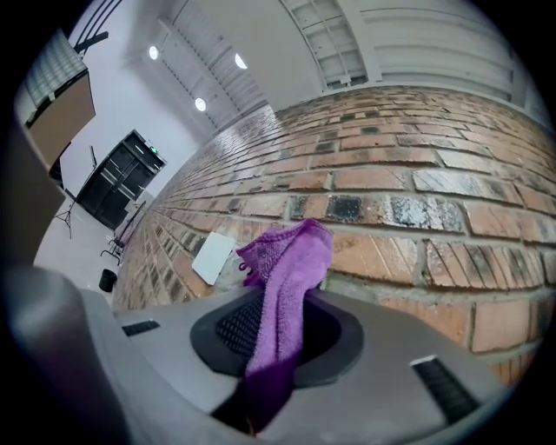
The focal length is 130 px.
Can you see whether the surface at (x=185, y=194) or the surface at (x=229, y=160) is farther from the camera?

surface at (x=185, y=194)

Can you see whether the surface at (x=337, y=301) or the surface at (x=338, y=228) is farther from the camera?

surface at (x=338, y=228)

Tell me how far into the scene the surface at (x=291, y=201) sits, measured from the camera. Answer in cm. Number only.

22.3

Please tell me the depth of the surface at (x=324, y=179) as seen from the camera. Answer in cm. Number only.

21.6

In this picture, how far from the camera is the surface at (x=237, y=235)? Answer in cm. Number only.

23.8

